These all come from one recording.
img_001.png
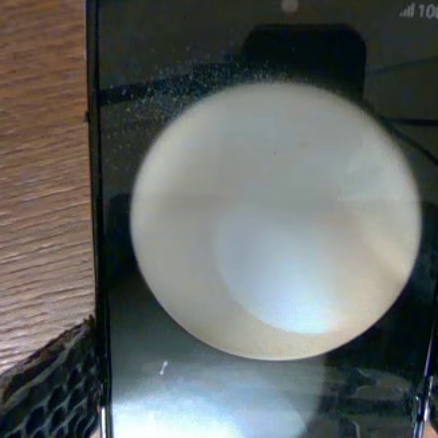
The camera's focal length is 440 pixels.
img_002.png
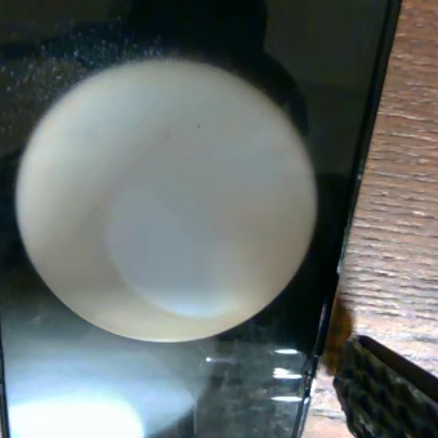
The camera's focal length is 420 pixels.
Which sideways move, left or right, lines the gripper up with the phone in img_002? Right
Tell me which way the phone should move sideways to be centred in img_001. Left
